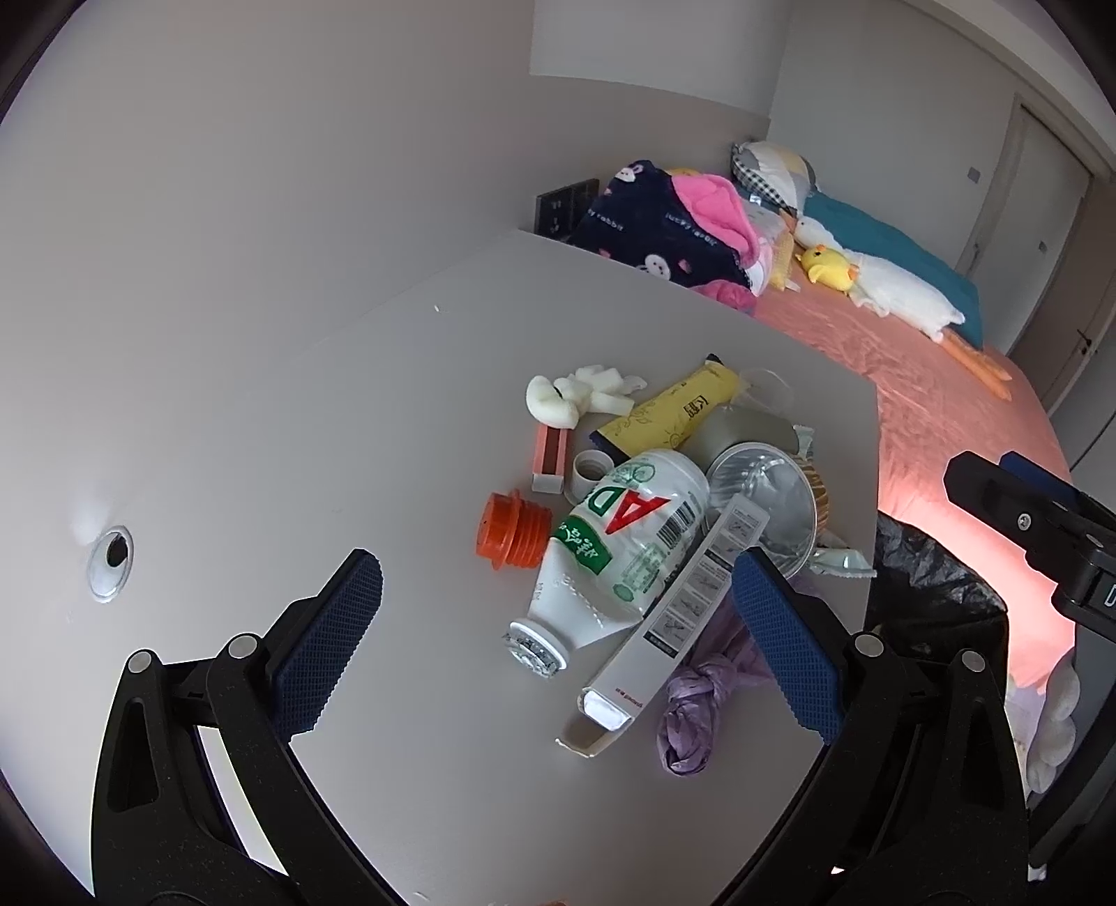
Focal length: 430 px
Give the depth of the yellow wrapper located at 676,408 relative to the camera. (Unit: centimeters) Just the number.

30.1

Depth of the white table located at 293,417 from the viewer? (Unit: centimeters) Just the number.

28.5

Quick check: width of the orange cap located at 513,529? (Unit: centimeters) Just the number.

3.5

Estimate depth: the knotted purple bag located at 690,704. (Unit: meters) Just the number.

0.176

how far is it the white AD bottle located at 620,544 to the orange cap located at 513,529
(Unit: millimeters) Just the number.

55

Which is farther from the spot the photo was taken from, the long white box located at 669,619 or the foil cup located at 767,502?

foil cup

